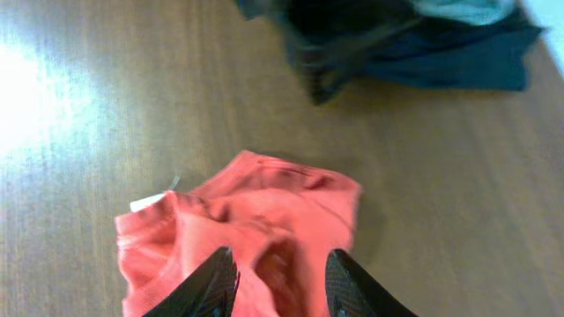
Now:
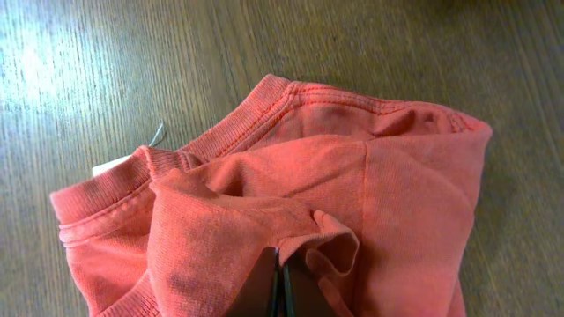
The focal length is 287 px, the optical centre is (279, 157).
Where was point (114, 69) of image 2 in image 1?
[147, 141]
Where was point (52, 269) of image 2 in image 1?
[101, 267]
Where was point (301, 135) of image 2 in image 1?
[263, 186]
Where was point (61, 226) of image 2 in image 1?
[120, 237]
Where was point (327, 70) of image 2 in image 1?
[280, 148]
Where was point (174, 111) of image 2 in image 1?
[185, 168]
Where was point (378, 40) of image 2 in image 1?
[310, 131]
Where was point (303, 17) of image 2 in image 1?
[267, 115]
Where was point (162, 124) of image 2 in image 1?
[177, 176]
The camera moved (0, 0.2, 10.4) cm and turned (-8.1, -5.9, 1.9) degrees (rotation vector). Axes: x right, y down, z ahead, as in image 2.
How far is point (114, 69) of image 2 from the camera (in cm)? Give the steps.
Same point in image 1: (147, 141)
Lens distortion: small
Without the rotation = (147, 141) rotated by (8.1, 5.9, -1.9) degrees = (178, 105)
Parallax in x = 178 - 114 = 64 px
Pixels from centre = 178 - 279 = -101 px
Depth = (focal length * move right - pixels from centre * move ahead) / parallax = (287 * 0 - (-101) * 10.4) / 64 = (0 - (-1050.4)) / 64 = 1050.4 / 64 = 16.4 cm
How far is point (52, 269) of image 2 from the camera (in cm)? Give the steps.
Same point in image 1: (101, 267)
Lens distortion: small
Without the rotation = (101, 267) rotated by (8.1, 5.9, -1.9) degrees = (149, 223)
Parallax in x = 149 - 52 = 97 px
Pixels from centre = 149 - 279 = -130 px
Depth = (focal length * move right - pixels from centre * move ahead) / parallax = (287 * 0 - (-130) * 10.4) / 97 = (0 - (-1352)) / 97 = 1352 / 97 = 13.9 cm
